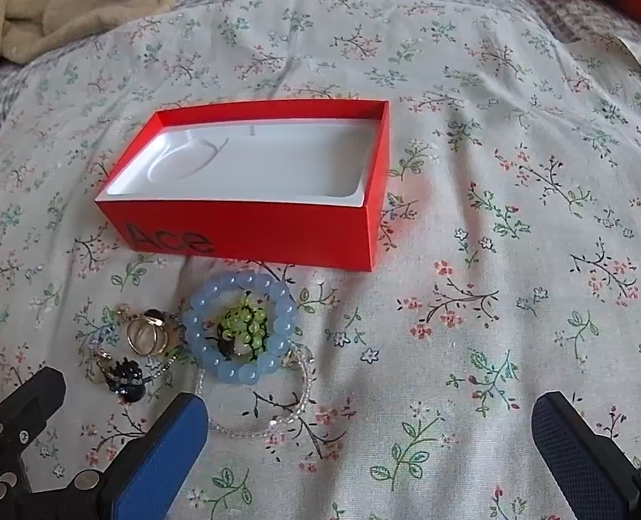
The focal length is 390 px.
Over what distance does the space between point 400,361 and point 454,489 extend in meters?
0.07

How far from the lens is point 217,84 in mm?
411

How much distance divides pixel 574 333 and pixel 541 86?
29.5cm

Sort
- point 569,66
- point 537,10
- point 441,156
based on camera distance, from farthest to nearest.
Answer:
point 537,10, point 569,66, point 441,156

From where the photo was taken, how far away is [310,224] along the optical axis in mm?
196

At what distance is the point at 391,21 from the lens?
393 millimetres

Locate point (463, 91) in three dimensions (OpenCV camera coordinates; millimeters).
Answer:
(137, -172, 340)

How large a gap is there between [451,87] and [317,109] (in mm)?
187

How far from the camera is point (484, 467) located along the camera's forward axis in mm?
152

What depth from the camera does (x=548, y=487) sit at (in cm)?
13.8

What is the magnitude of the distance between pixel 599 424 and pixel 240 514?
191 millimetres

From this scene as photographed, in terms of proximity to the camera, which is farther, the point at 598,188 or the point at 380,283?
the point at 598,188

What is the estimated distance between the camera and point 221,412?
18.5cm

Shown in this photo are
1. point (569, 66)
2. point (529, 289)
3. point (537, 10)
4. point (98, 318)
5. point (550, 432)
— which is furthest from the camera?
point (537, 10)

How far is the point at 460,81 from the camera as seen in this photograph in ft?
1.16

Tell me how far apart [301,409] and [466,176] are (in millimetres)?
195

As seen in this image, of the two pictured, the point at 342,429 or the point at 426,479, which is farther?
the point at 342,429

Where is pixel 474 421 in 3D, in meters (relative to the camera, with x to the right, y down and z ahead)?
(0.074, 0.080, 0.167)

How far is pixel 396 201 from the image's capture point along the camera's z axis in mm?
256

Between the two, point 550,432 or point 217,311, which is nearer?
point 550,432

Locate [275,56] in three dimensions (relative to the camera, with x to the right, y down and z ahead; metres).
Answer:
(-0.060, -0.240, 0.408)

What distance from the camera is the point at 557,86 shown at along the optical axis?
0.34 metres

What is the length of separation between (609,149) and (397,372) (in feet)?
0.85
